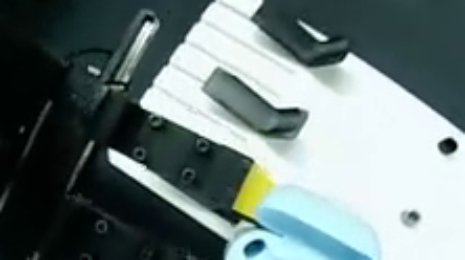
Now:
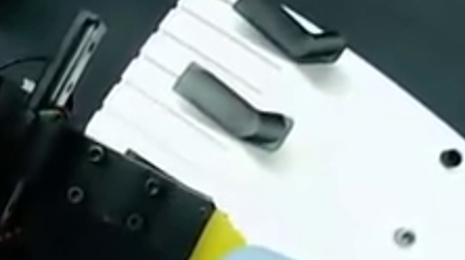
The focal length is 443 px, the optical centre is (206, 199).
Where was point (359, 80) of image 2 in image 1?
[362, 79]
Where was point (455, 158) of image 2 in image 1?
[451, 145]
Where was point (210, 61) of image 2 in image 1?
[232, 67]
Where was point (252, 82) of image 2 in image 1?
[270, 85]
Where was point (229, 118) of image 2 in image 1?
[251, 115]
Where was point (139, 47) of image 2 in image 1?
[168, 56]
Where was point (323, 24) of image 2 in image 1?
[329, 32]
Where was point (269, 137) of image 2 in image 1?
[288, 127]
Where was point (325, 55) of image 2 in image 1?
[332, 57]
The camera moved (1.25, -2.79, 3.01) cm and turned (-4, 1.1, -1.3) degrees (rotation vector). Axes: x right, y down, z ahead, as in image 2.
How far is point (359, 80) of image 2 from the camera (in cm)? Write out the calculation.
In image 1: (362, 79)
Lens distortion: too large to triangulate
Depth: about 25.9 cm
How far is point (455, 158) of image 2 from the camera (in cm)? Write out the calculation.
In image 1: (451, 145)
Lens distortion: too large to triangulate
Depth: about 24.9 cm
